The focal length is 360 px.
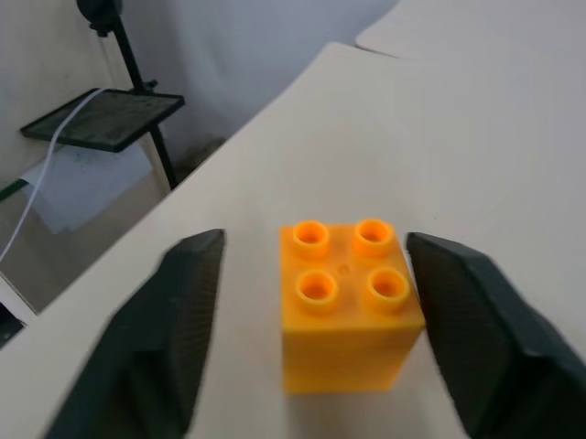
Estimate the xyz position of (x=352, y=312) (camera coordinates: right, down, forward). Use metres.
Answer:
(0.014, 0.021, 0.083)

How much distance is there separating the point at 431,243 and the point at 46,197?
2.082 ft

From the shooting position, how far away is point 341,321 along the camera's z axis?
81 mm

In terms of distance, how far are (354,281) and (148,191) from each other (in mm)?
773

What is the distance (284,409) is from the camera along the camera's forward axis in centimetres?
10.0

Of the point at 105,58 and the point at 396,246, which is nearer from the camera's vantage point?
the point at 396,246

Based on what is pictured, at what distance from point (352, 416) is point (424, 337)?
0.03 metres

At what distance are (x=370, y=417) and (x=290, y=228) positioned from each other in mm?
56

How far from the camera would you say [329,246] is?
0.317ft

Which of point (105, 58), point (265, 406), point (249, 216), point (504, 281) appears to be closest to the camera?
point (504, 281)

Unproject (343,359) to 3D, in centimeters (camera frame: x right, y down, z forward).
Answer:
(1.3, 3.5, 9.0)

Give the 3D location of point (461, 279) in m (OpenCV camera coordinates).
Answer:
(0.035, 0.012, 0.075)

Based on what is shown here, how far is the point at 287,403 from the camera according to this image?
0.330 ft

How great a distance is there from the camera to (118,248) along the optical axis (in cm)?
14.3

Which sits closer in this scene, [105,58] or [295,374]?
[295,374]

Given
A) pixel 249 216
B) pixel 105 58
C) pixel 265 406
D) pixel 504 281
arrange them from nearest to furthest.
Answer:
1. pixel 504 281
2. pixel 265 406
3. pixel 249 216
4. pixel 105 58

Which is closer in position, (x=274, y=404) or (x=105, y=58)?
(x=274, y=404)

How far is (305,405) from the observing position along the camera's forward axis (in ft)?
0.33

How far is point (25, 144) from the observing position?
0.56 metres

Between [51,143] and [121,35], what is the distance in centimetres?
27.0

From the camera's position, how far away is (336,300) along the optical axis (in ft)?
0.27

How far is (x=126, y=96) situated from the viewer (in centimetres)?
70.3

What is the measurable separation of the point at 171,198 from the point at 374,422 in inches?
4.89
